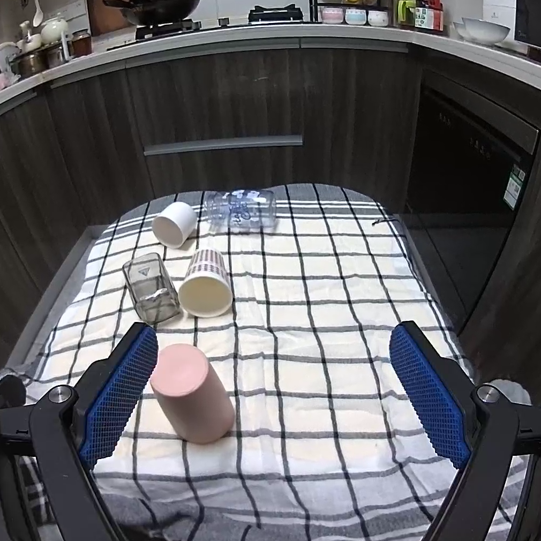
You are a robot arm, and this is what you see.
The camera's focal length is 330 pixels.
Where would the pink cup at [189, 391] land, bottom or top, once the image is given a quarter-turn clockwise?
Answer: top
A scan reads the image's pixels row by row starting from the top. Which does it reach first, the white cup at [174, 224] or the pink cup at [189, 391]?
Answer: the white cup
